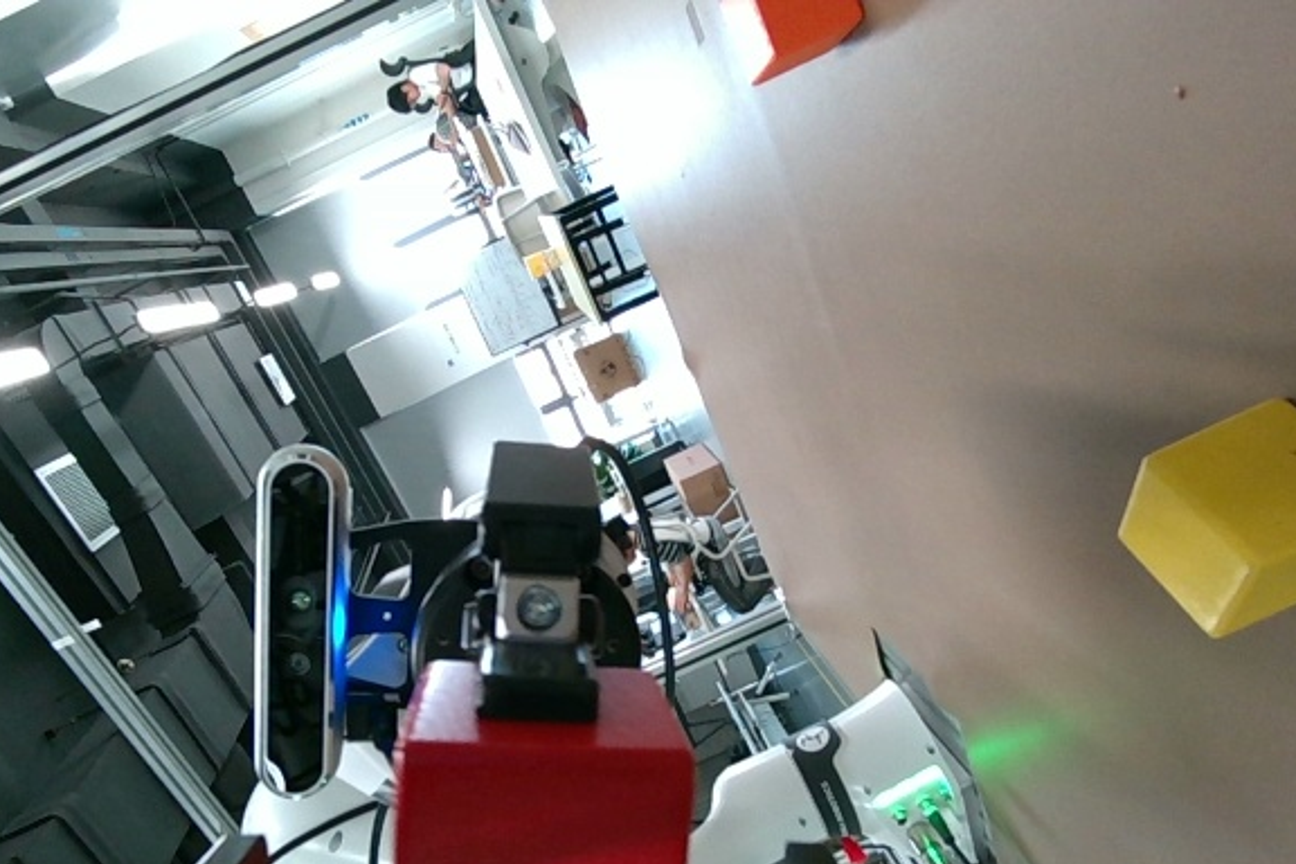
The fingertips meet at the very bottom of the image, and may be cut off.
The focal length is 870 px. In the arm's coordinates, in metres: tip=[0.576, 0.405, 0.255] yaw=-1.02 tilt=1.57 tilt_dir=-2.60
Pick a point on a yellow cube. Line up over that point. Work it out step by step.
Yellow cube: pixel (1213, 523)
Spot straight below the gripper: right of the picture
Gap right in the picture ≈ 0.038 m (measured parallel to the ground, though from here the point appears left of the landing spot)
Gap up in the picture ≈ -0.107 m
Picture right, in the arm's axes = (cos(yaw), sin(yaw)) = (cos(-1.02), sin(-1.02)) = (0.523, -0.852)
Picture up, in the arm's axes = (-sin(yaw), cos(yaw)) = (0.852, 0.523)
Move = gap right × picture right + gap up × picture up = 0.038 × (0.523, -0.852) + (-0.107) × (0.852, 0.523) = (-0.071, -0.088) m
Target = tip + move = (0.576, 0.405) + (-0.071, -0.088) = (0.505, 0.317) m
Distance to move = √((-0.071)² + (-0.088)²) = 0.113 m
Lined up before the move (within 0.02 m)? 0.113 ≥ 0.02, so no
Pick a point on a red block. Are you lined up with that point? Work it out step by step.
Red block: pixel (538, 831)
Spot straight below the gripper: right of the picture
Gap right in the picture ≈ 0.002 m
Gap up in the picture ≈ -0.018 m
Picture right, in the arm's axes = (cos(yaw), sin(yaw)) = (cos(-1.02), sin(-1.02)) = (0.523, -0.852)
Picture up, in the arm's axes = (-sin(yaw), cos(yaw)) = (0.852, 0.523)
Move = gap right × picture right + gap up × picture up = 0.002 × (0.523, -0.852) + (-0.018) × (0.852, 0.523) = (-0.014, -0.011) m
Target = tip + move = (0.576, 0.405) + (-0.014, -0.011) = (0.562, 0.394) m
Distance to move = √((-0.014)² + (-0.011)²) = 0.018 m
Lined up (within 0.02 m)? 0.018 < 0.02, so yes
